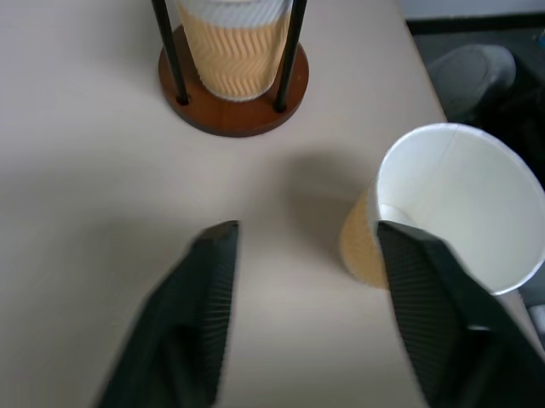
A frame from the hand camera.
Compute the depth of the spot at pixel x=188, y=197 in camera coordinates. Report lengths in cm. 21.8
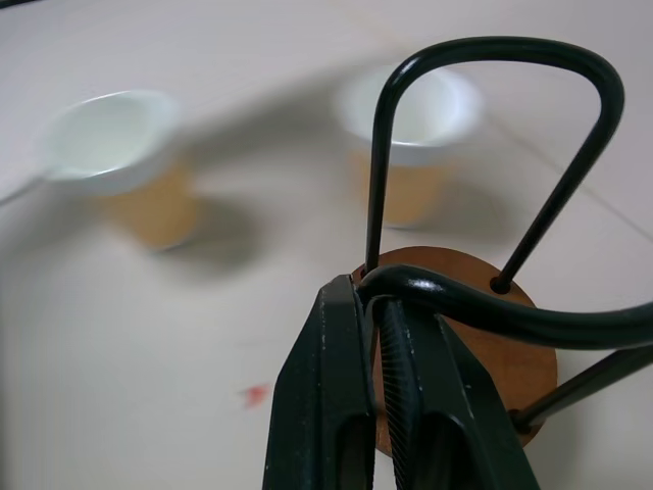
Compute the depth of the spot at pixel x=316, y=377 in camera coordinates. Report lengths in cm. 6.5
